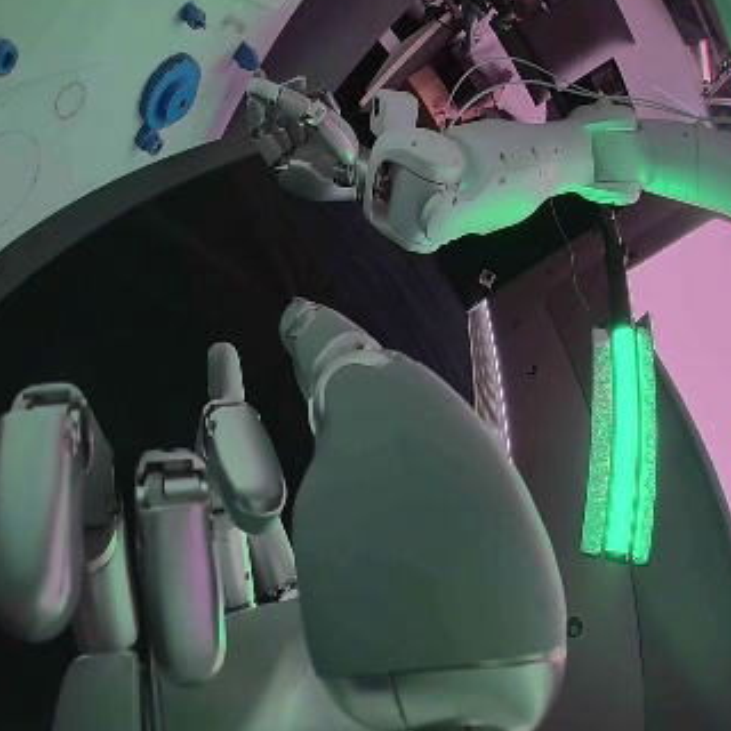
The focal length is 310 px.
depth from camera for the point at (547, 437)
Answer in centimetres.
170.7 cm
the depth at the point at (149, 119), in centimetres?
18.1 cm
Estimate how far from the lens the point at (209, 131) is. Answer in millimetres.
307 mm
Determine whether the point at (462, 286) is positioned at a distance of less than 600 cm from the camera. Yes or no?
yes
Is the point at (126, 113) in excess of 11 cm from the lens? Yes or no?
yes
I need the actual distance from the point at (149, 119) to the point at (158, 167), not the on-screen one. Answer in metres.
0.133 m
